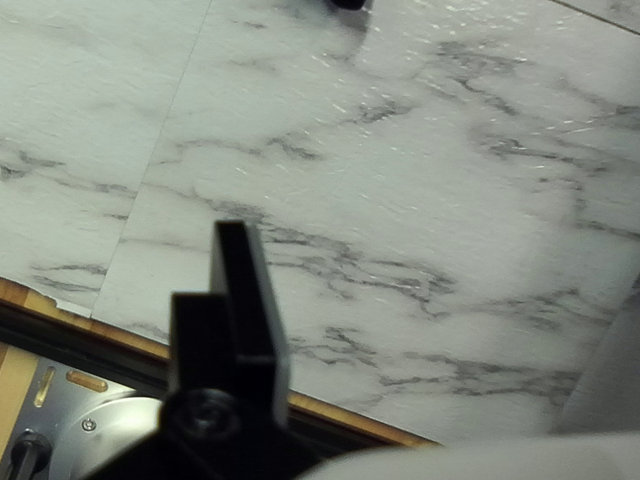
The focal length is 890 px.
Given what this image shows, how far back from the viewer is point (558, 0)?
1.781 ft

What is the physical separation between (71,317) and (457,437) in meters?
0.266

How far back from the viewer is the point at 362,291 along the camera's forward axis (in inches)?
22.66

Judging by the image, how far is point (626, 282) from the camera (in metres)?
0.602

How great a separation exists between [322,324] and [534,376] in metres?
0.142

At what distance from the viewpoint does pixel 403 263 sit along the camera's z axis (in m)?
0.575

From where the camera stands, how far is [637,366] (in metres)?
0.621

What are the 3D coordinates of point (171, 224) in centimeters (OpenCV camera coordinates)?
(-9.1, -1.0, 54.2)

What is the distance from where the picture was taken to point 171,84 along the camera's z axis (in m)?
0.518

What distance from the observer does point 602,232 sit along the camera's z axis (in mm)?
590

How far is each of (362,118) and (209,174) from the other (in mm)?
96

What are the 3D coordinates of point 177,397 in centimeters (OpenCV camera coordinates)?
(-1.8, 2.0, 10.9)

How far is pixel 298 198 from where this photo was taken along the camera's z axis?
55.1cm

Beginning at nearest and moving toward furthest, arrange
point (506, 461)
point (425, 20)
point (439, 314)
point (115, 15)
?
point (506, 461) < point (115, 15) < point (425, 20) < point (439, 314)

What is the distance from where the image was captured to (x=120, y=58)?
50.8 cm

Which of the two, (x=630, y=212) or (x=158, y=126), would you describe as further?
(x=630, y=212)

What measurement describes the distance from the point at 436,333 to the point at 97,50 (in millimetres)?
277

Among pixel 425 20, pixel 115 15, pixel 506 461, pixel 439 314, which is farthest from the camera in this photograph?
pixel 439 314

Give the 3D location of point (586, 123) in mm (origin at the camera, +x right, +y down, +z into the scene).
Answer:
(152, -68, 568)

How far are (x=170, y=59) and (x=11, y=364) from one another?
22.5cm

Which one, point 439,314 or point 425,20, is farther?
point 439,314

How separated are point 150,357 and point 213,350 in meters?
0.458
